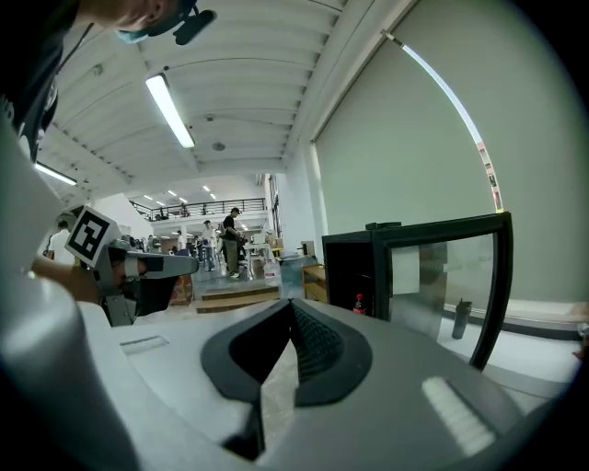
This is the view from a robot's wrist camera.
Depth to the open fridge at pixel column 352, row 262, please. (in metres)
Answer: 0.63 m.
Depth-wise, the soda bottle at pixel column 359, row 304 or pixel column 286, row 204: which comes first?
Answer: The soda bottle at pixel column 359, row 304.
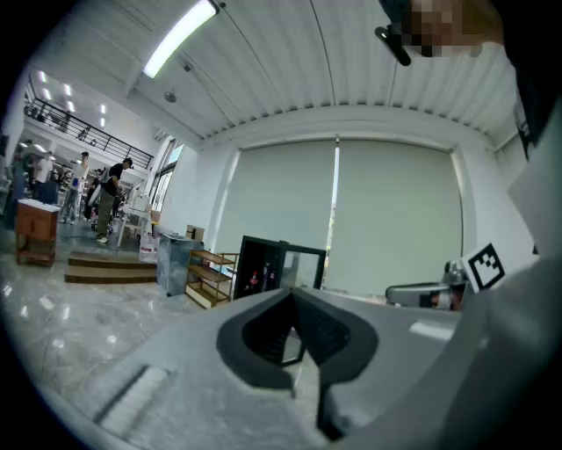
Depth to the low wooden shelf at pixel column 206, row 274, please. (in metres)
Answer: 1.46 m.
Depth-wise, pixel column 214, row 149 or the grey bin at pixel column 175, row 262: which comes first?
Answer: The grey bin at pixel column 175, row 262.
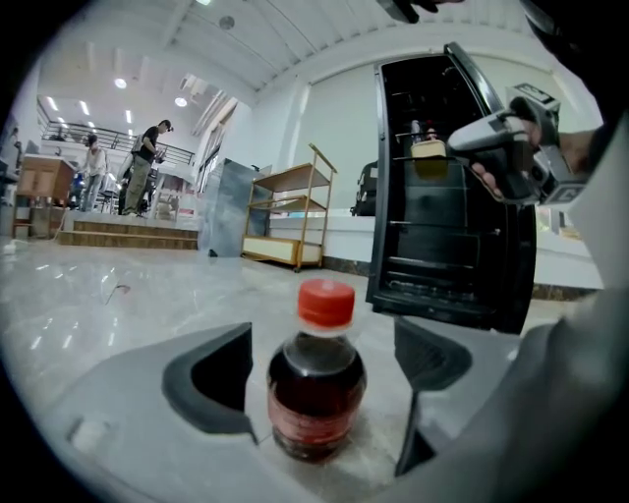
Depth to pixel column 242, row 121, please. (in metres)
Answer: 2.10 m.
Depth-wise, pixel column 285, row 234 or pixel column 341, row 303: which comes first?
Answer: Pixel column 341, row 303.
